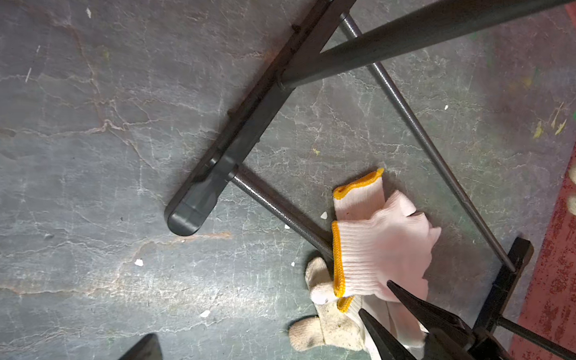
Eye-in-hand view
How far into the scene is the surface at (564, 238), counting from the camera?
around 61.5 cm
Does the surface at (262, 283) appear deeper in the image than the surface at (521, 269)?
no
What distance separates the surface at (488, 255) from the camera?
around 49.5 cm
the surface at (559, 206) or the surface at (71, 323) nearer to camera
the surface at (71, 323)
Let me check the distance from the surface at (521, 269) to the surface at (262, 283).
around 53.1 cm
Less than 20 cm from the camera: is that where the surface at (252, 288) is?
no
